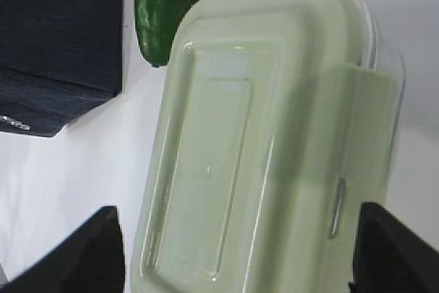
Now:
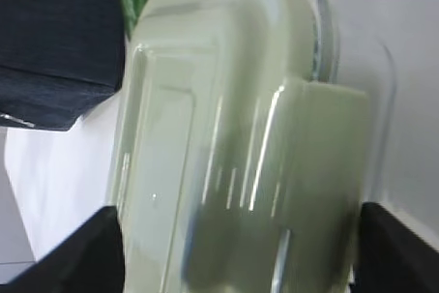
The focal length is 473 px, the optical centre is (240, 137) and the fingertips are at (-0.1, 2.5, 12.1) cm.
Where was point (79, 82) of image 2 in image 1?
[80, 87]
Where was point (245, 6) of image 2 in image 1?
[305, 10]
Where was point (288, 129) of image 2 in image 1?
[346, 101]
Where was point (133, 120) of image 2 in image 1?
[181, 109]
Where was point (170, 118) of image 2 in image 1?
[226, 104]
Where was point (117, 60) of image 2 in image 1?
[116, 67]
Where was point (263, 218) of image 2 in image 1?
[325, 170]
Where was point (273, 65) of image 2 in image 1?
[331, 55]
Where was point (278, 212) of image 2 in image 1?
[338, 165]
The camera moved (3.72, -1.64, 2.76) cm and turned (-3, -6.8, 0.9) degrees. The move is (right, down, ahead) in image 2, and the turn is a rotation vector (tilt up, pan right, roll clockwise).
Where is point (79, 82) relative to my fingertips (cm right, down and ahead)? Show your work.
Same point in image 1: (80, 87)
Lens distortion: small
Corrected for the turn = (80, 87) rotated by (3, 6.8, -0.9) degrees = (139, 66)
Shift in x = 139 - 79 = 60 px
Pixels from centre = 139 - 240 = -101 px
Depth = (focal length * move right - pixels from centre * move ahead) / shift = (473 * 3.72 - (-101) * 2.76) / 60 = (1759.56 - (-278.76)) / 60 = 2038.32 / 60 = 34.0 cm
Right of the camera = (x - centre x) * depth / focal length = (79 - 240) * 34.0 / 473 = -11.6 cm
Down from the camera = (y - centre y) * depth / focal length = (82 - 137) * 34.0 / 473 = -4.0 cm
From the fingertips = (right, down, depth) - fingertips = (-11.6, -4.0, 34.0) - (-0.1, 2.5, 12.1) = (-11.5, -6.5, 21.9) cm
Is that point where the fingertips would close? no
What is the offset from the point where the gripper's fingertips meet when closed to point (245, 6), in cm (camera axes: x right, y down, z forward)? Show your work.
Same point in image 1: (305, 10)
Lens distortion: small
Corrected for the turn = (305, 10) rotated by (3, 6.8, -0.9) degrees = (363, -22)
Shift in x = 363 - 245 = 118 px
Pixels from centre = 363 - 240 = 123 px
Depth = (focal length * move right - pixels from centre * move ahead) / shift = (473 * 3.72 - 123 * 2.76) / 118 = (1759.56 - 339.48) / 118 = 1420.08 / 118 = 12.0 cm
Right of the camera = (x - centre x) * depth / focal length = (245 - 240) * 12.0 / 473 = 0.1 cm
Down from the camera = (y - centre y) * depth / focal length = (6 - 137) * 12.0 / 473 = -3.3 cm
From the fingertips = (right, down, depth) - fingertips = (0.1, -3.3, 12.0) - (-0.1, 2.5, 12.1) = (0.2, -5.8, -0.1) cm
Is that point where the fingertips would close? no
